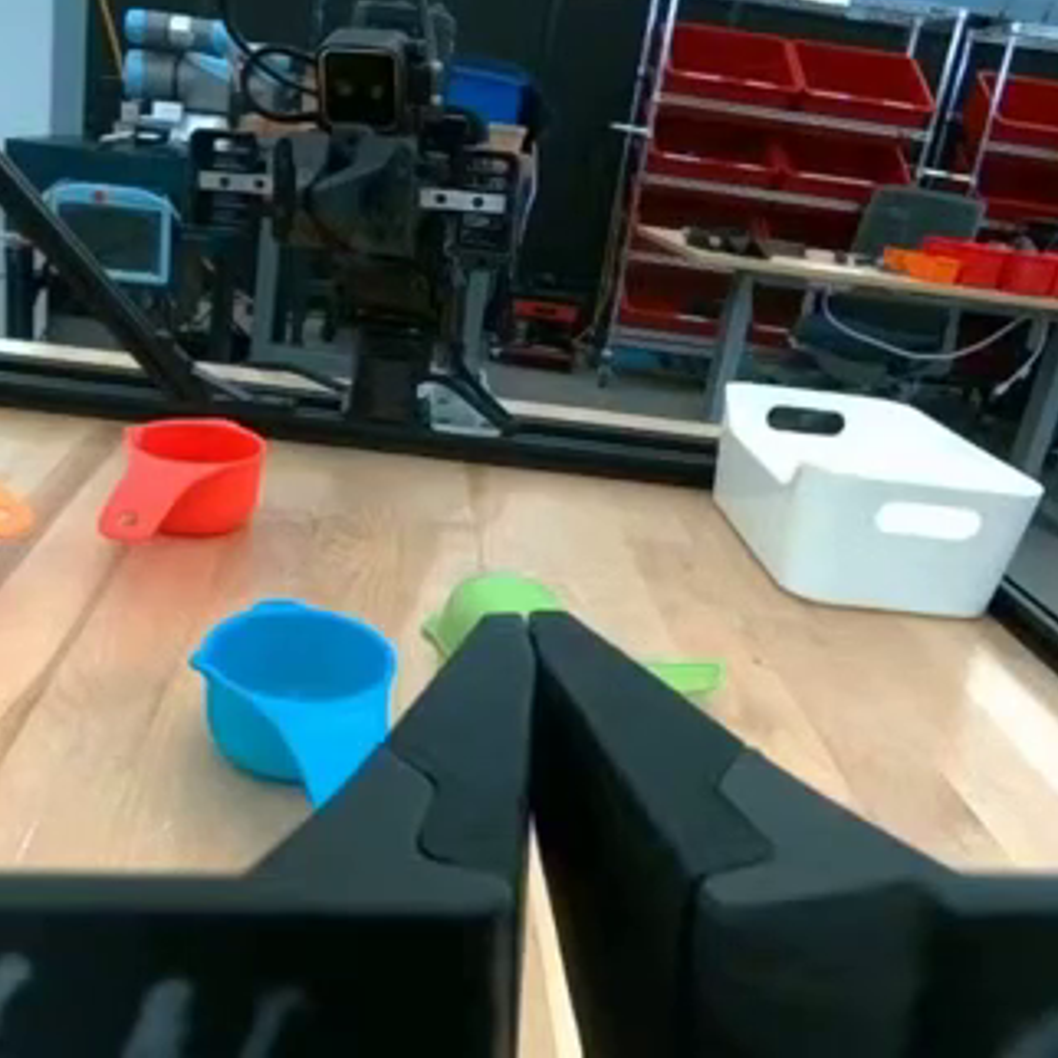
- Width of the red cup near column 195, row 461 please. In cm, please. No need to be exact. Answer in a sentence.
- The red cup near column 195, row 461 is approximately 8 cm in width.
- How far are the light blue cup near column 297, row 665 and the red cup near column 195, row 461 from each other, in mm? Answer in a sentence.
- A straight line from the light blue cup near column 297, row 665 to the red cup near column 195, row 461 would be 160 mm long.
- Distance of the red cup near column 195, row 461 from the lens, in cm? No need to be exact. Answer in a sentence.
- From the lens, the red cup near column 195, row 461 is about 54 cm away.
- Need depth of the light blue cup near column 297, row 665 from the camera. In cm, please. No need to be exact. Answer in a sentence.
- From the viewpoint of this photo, the light blue cup near column 297, row 665 is 42 cm away.
